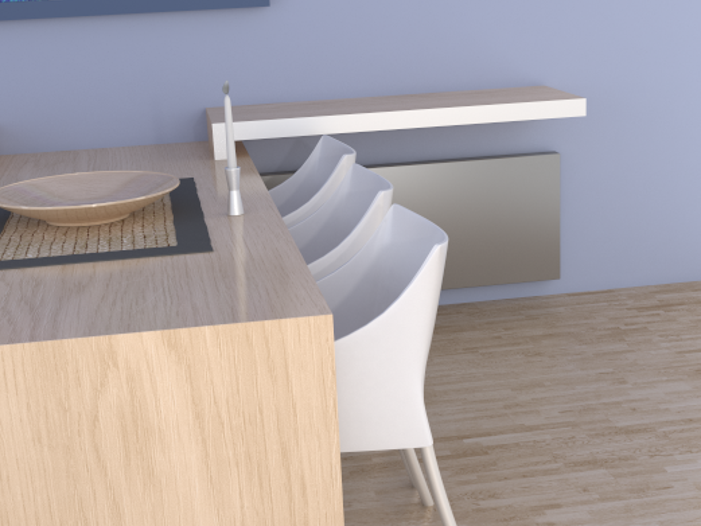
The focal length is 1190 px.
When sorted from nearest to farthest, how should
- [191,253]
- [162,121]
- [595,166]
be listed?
1. [191,253]
2. [162,121]
3. [595,166]

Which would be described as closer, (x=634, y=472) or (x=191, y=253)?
(x=191, y=253)

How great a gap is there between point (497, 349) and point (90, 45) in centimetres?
181

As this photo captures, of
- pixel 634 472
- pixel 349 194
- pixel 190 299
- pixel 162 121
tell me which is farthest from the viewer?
pixel 162 121

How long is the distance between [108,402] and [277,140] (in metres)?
2.41

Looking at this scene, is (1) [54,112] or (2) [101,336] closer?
(2) [101,336]

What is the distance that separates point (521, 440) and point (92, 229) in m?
1.34

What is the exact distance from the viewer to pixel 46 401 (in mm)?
2167

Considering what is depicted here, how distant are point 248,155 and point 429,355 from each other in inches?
36.7

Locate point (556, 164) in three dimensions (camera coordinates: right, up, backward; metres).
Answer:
(0.79, 0.38, -4.60)

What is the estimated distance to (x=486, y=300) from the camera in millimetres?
4768

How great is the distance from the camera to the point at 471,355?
4.13 metres

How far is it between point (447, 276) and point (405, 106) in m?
0.78

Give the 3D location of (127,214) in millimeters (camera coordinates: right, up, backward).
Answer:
(-586, 127, -3142)

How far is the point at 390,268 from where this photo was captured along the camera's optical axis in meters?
2.81

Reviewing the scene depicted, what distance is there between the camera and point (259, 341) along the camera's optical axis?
2.21m

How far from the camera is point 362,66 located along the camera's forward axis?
446 centimetres

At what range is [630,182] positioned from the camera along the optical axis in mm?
4747

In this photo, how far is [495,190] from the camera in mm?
4583

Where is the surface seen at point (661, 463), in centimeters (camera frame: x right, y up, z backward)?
(84, -54, -320)

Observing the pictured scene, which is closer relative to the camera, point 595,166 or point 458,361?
point 458,361

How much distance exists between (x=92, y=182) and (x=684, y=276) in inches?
103

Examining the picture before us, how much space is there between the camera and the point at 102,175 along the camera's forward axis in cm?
337
